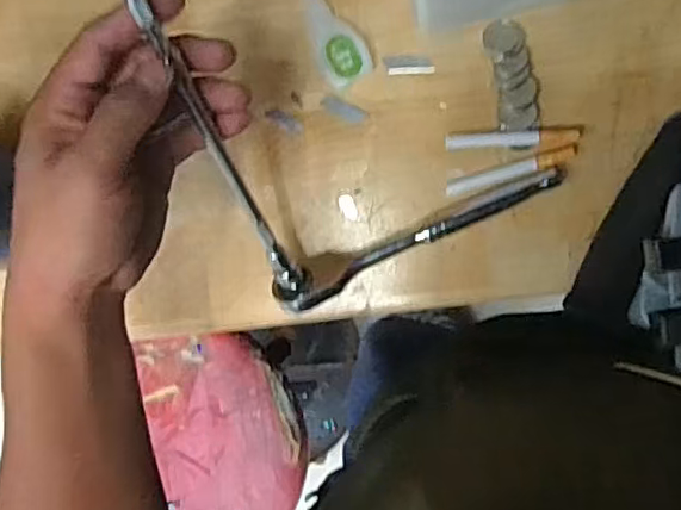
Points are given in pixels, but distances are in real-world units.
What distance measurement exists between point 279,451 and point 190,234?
39.6 cm

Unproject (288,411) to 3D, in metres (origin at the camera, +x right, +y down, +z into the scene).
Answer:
(-0.060, 0.181, 0.805)

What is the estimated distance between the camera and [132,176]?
312mm

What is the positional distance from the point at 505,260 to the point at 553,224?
0.039 m

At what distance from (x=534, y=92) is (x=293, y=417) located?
1.632ft

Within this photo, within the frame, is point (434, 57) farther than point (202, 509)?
No

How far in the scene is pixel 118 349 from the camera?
346 millimetres

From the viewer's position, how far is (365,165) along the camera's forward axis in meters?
0.464

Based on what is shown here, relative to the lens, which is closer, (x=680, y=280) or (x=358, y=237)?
(x=680, y=280)

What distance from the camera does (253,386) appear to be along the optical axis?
802 mm

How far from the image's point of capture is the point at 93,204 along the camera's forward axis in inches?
11.64

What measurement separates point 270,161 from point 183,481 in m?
0.505

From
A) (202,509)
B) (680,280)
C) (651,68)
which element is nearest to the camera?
(680,280)

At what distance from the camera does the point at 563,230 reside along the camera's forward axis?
45.1cm

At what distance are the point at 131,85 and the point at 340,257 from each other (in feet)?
0.663

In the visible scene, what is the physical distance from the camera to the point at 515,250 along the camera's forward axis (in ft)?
1.508

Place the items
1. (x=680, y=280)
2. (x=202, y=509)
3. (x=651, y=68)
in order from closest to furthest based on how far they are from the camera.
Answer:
(x=680, y=280), (x=651, y=68), (x=202, y=509)

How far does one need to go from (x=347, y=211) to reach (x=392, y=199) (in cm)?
3.1

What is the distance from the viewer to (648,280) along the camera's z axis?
0.386 meters

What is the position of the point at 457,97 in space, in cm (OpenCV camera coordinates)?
(7.6, -10.3, 45.3)

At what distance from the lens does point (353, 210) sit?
46.5cm

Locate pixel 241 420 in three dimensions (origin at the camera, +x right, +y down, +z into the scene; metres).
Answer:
(-0.115, 0.192, 0.810)
